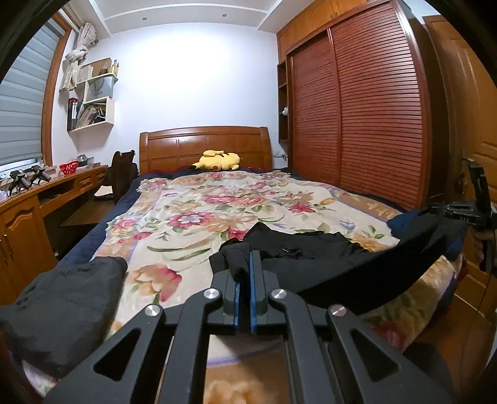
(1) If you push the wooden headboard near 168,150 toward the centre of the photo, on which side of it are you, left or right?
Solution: Left.
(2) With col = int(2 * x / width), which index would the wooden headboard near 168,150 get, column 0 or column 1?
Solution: Column 0.
